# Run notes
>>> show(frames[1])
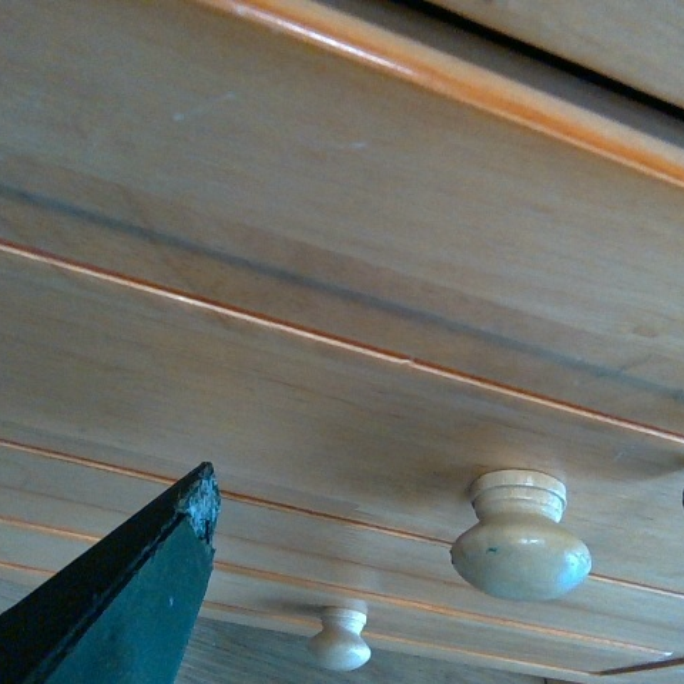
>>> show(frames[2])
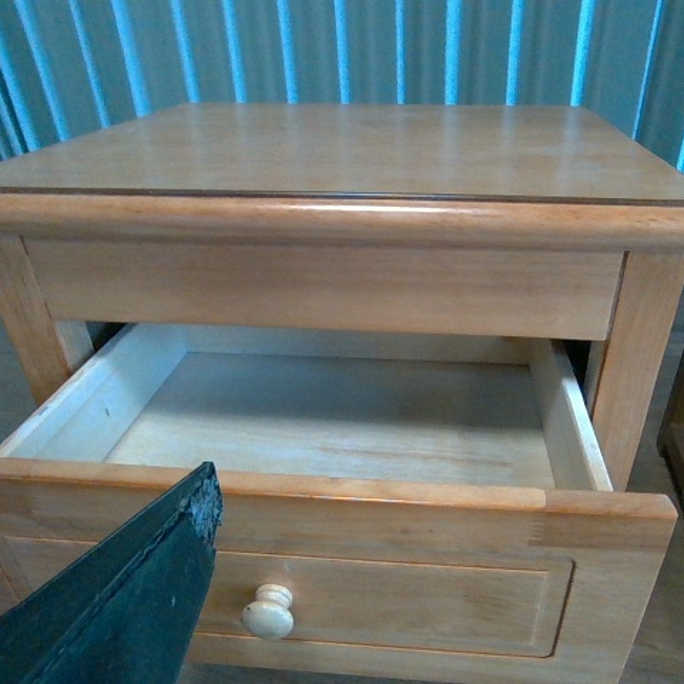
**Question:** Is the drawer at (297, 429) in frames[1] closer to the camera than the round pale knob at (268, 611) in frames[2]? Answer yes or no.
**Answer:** yes

